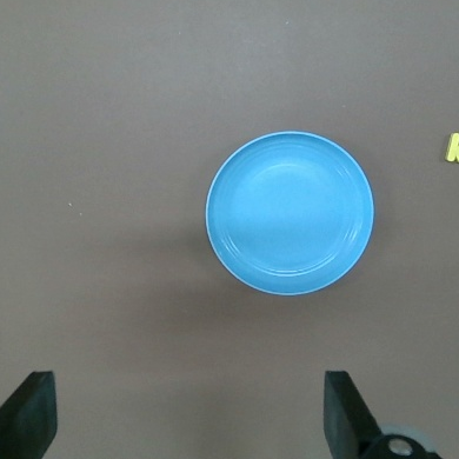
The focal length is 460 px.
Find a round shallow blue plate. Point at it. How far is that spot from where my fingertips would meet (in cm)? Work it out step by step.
Where the fingertips would meet: pixel (191, 381), depth ~ 16.4 cm
Round shallow blue plate: pixel (291, 198), depth ~ 55.2 cm
Ahead = object depth - fingertip depth = 55.2 - 16.4 = 38.8 cm
Right of the fingertips ~ 9.6 cm
Down from the fingertips ~ -7.5 cm
Total distance = sqrt(ahead**2 + right**2 + down**2) = sqrt(38.8**2 + 9.6**2 + (-7.5)**2) = 40.7 cm
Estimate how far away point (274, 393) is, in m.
0.606
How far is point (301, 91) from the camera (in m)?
0.536
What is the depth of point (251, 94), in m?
0.540
